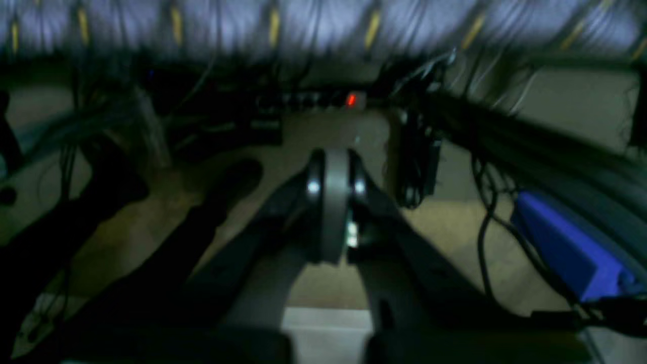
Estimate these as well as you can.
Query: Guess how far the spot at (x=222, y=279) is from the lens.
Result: 60 mm or so.
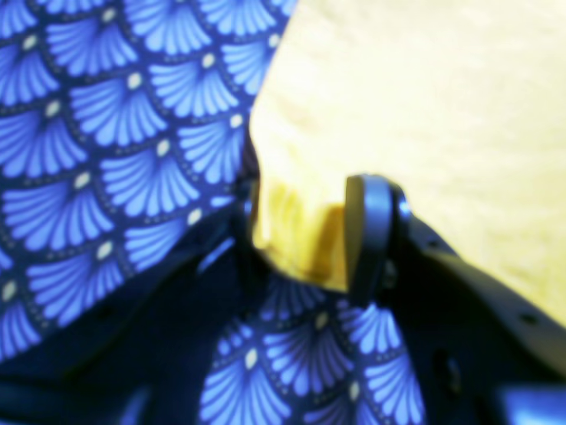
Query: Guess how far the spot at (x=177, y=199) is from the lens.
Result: 147 mm or so.
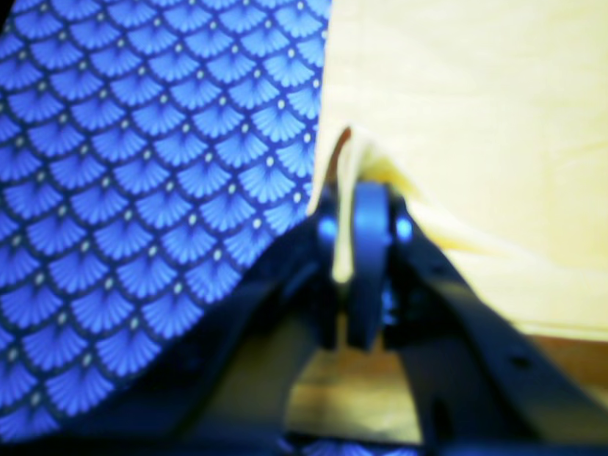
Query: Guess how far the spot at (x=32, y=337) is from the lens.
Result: 227 mm or so.
